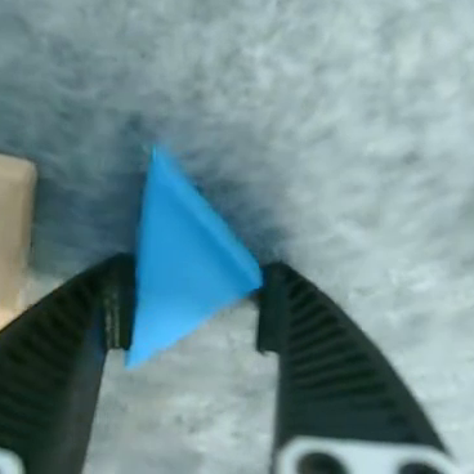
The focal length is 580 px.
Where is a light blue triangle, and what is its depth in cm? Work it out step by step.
Position in the image: (182, 241)
Edge pixels: (135, 256), (259, 268)
Span in the image = sqrt((259 - 135)^2 + (268 - 256)^2) = 125 px
Real span: about 2.5 cm
Depth = focal length * real span / span in the image = 580 * 2.5 / 125 = 11.6 cm
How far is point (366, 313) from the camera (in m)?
0.121
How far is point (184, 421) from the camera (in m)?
0.134
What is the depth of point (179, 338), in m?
0.117
